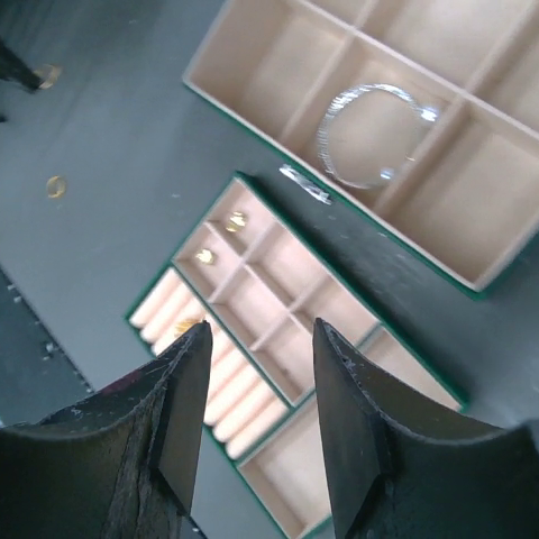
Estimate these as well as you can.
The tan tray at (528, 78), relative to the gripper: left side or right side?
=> Right, I think.
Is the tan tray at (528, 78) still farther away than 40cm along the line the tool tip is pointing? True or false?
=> false
